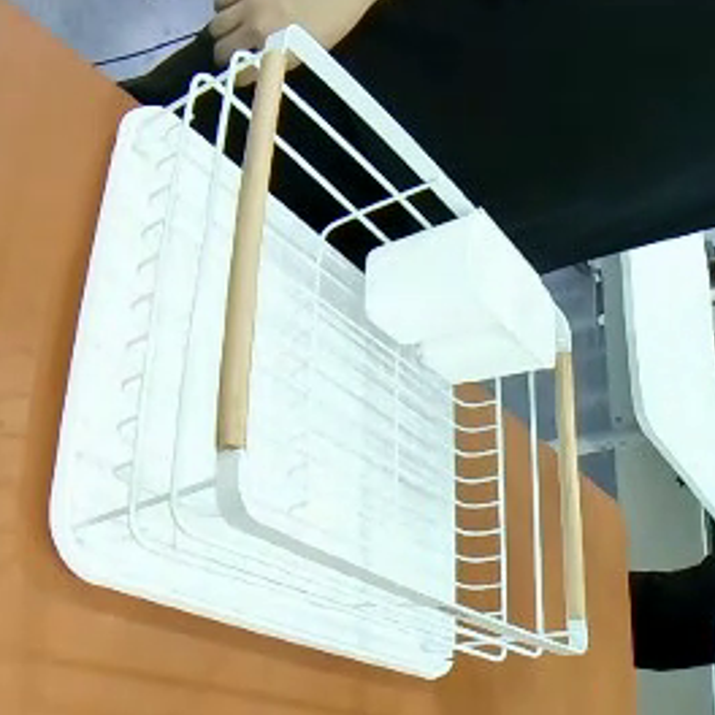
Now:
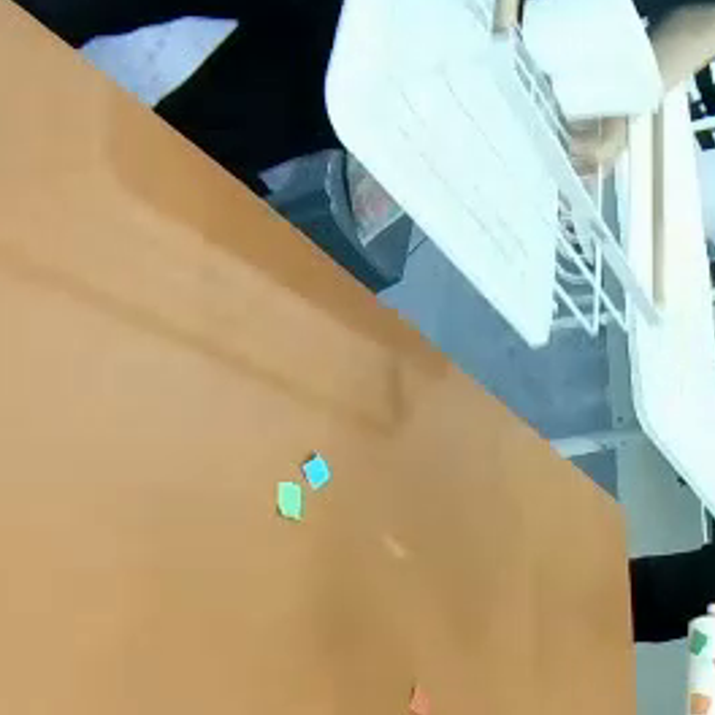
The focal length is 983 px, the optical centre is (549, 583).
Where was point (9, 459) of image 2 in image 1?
[9, 460]
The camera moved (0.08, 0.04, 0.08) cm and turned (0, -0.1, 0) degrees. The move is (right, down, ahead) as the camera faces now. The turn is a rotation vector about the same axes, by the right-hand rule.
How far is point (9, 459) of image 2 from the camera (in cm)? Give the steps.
Match in image 1: (9, 460)
Lens distortion: too large to triangulate
Estimated depth ≈ 44.0 cm
